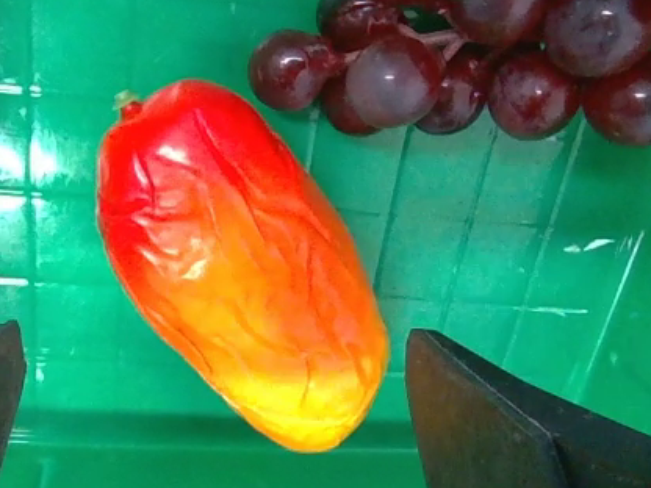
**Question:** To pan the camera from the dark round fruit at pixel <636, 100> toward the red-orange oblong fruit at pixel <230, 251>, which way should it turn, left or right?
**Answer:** left

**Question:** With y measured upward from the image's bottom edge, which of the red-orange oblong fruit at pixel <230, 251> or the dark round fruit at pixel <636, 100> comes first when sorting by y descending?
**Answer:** the dark round fruit

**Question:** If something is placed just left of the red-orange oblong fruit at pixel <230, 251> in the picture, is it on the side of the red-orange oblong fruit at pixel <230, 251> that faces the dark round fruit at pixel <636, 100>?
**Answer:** no

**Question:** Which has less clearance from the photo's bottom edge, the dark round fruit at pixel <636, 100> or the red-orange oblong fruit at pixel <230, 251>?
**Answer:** the red-orange oblong fruit

